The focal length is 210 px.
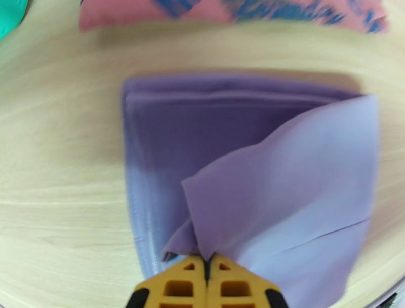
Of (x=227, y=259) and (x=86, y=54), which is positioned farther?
(x=86, y=54)

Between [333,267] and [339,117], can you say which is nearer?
[339,117]

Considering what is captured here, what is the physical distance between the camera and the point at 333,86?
0.489 ft

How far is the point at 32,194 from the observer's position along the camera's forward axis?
14.5 cm

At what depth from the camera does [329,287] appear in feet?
0.550

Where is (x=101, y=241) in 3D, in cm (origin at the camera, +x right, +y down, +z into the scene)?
(-8.8, 7.1, 15.6)

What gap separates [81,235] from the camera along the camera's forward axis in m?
0.155

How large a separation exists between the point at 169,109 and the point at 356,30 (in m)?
0.189

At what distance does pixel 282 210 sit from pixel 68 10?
250mm

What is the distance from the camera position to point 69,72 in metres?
0.132

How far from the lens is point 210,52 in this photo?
0.139 meters

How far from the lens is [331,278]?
169 mm

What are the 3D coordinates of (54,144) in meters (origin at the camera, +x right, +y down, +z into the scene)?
(-0.123, -0.012, 0.141)

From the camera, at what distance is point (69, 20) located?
0.123 m

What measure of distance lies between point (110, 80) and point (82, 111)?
0.032 meters

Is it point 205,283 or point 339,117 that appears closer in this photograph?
point 205,283

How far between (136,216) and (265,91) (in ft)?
0.444
